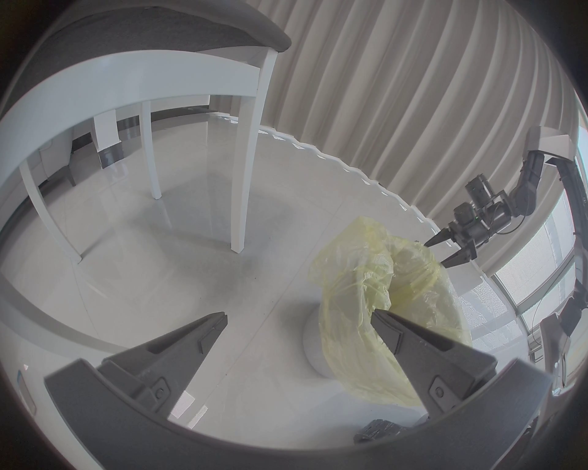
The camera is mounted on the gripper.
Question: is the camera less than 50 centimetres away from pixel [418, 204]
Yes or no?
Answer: No

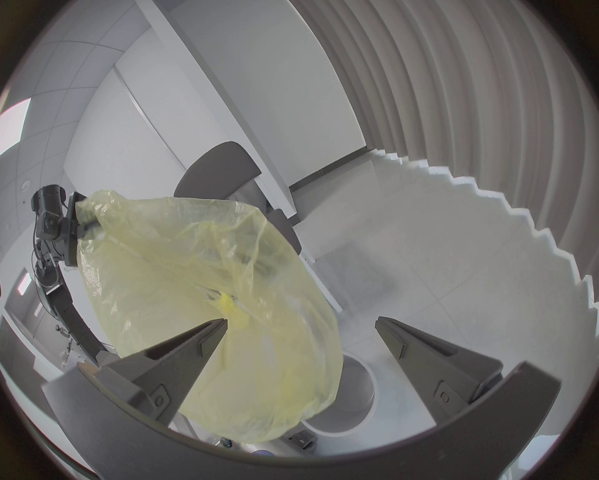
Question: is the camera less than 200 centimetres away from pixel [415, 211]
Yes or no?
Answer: Yes

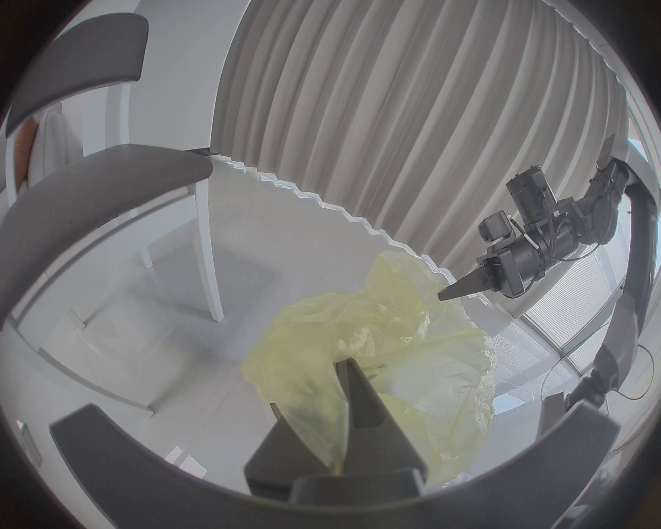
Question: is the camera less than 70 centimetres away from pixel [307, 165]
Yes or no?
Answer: No

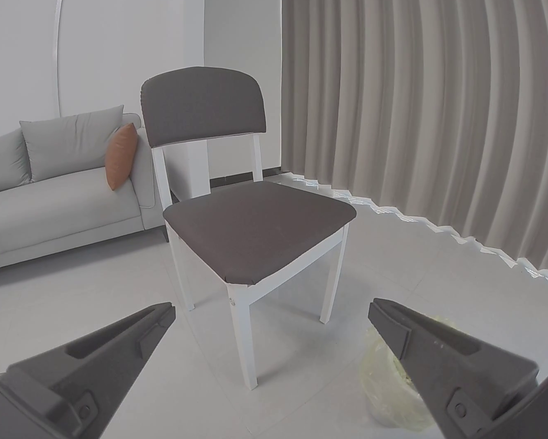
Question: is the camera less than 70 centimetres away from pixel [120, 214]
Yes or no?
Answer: No

